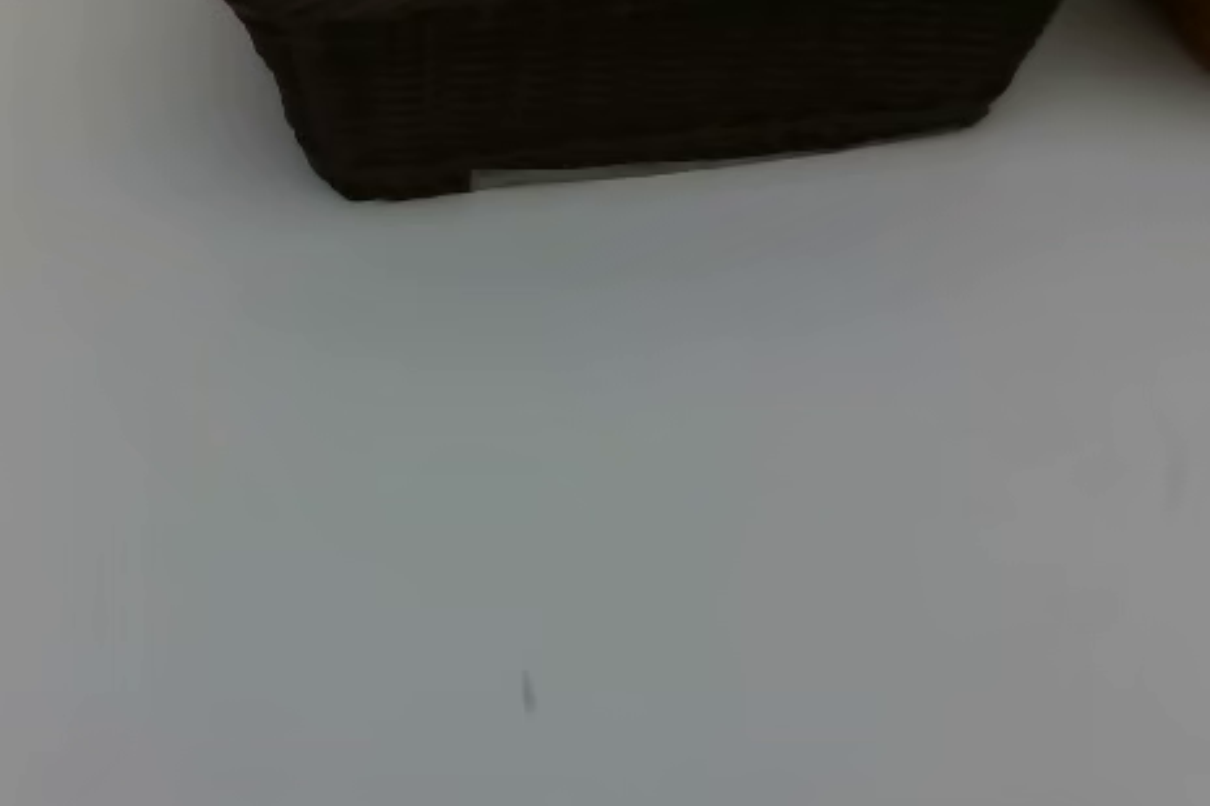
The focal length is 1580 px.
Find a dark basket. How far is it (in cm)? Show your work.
Pixel: (877, 14)
Endpoints: (246, 27), (1041, 27)
Apparent size = 1041 - 246 = 795 px
Physical size ≈ 25.0 cm
Distance from the camera = focal length × physical size / apparent size = 1580 × 25.0 / 795 = 49.7 cm
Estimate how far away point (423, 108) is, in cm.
50.1
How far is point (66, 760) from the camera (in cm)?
41.3
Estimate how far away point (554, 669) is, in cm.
42.6
